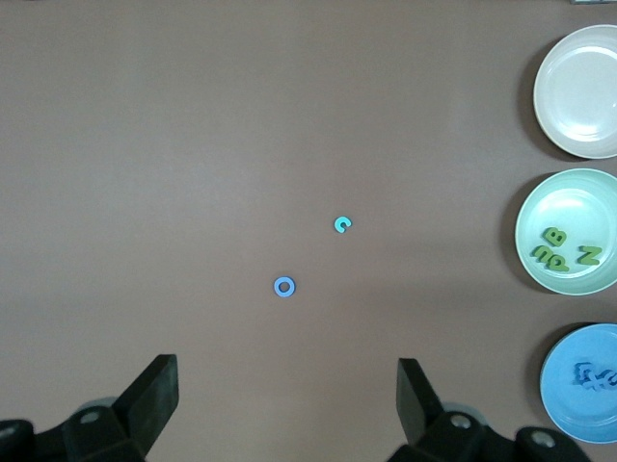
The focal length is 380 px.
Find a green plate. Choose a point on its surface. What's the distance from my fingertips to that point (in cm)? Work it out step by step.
Where the fingertips would meet: pixel (288, 376), depth ≈ 16.4 cm
Green plate: pixel (566, 223), depth ≈ 59.2 cm
Ahead = object depth − fingertip depth = 59.2 − 16.4 = 42.8 cm
Right of the fingertips ≈ 41.8 cm
Down from the fingertips ≈ -8.0 cm
Total distance = √(ahead² + right² + down²) = √(42.8² + 41.8² + (-8.0)²) = 60.4 cm
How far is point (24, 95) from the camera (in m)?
0.584
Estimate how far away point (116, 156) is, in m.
0.590
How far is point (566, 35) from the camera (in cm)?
57.7
